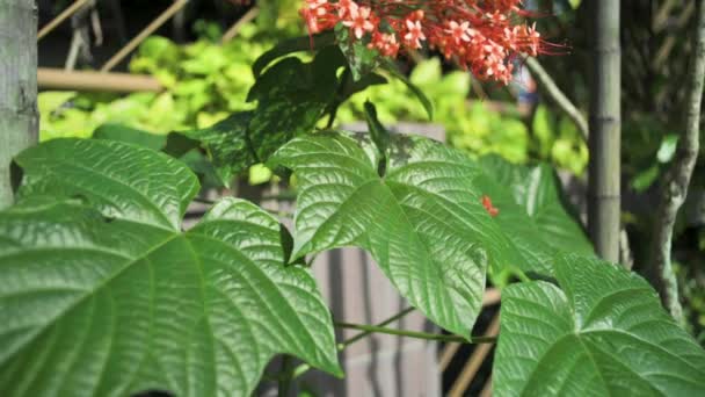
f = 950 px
Q1. Tell me the width of the plant stem near (416,333) in the real world. Answer in a sentence.
A1. The plant stem near (416,333) is approximately 7 millimeters in width.

